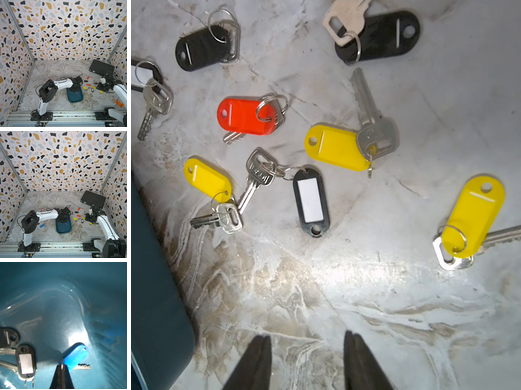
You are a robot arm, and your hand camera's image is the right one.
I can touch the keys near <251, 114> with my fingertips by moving 4.2cm left, 5.5cm up and 13.1cm forward.
